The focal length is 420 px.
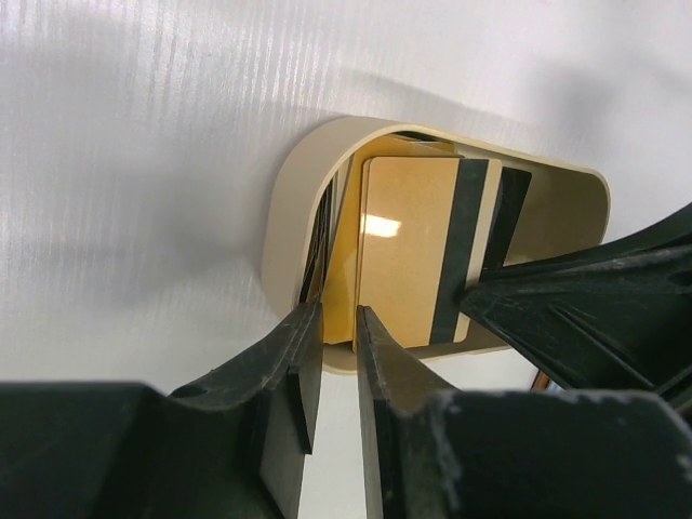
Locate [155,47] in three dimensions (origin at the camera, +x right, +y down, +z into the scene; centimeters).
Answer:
(-6.4, -7.0, 13.6)

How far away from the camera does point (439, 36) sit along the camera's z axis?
188 millimetres

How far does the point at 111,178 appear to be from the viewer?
5.67 inches

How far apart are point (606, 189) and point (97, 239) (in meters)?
0.234

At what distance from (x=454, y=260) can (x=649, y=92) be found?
0.740 ft

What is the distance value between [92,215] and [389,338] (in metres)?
0.112

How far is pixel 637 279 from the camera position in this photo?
0.526 feet

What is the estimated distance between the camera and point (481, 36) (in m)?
0.200

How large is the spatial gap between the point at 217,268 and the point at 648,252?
17.6cm

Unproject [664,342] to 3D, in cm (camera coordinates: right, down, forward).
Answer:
(12.3, 3.1, 16.4)

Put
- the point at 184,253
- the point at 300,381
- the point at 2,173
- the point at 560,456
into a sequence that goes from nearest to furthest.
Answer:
the point at 560,456 → the point at 300,381 → the point at 2,173 → the point at 184,253

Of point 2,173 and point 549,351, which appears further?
point 549,351

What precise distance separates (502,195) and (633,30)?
0.134 m

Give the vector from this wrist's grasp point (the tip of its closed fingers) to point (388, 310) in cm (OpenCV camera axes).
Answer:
(2.1, 0.4, 3.3)

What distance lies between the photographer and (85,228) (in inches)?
5.74

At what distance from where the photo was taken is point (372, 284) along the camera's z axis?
0.175 meters

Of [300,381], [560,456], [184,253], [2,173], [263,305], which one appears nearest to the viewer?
[560,456]

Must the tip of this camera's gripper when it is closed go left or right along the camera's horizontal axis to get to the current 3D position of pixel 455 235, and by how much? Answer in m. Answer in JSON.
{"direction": "right", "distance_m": 0.048}

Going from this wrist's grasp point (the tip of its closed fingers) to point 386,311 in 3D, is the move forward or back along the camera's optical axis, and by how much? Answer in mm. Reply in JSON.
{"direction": "forward", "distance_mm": 34}

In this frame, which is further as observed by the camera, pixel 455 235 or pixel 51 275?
pixel 455 235

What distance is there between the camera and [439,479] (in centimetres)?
3.1

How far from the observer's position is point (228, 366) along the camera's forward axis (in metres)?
0.090

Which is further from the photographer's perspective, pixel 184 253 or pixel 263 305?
pixel 263 305

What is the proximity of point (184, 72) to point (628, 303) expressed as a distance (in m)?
0.187

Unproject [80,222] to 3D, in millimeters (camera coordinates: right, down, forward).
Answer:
(-93, -14, 144)

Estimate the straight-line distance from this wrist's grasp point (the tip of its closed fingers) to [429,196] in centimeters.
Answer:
5.8

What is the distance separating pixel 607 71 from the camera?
25.7cm
